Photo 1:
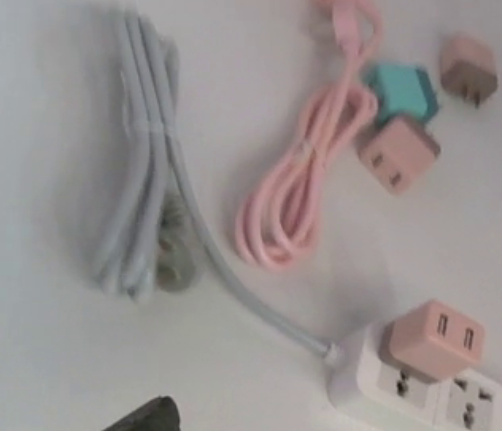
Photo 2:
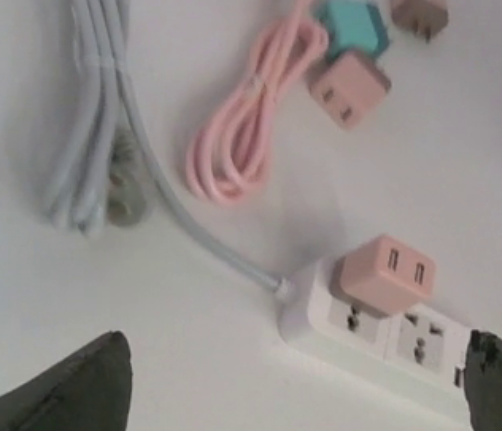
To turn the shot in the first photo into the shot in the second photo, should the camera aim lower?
yes

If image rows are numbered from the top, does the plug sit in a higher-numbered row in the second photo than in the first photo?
no

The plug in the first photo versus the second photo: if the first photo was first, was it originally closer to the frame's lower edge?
yes

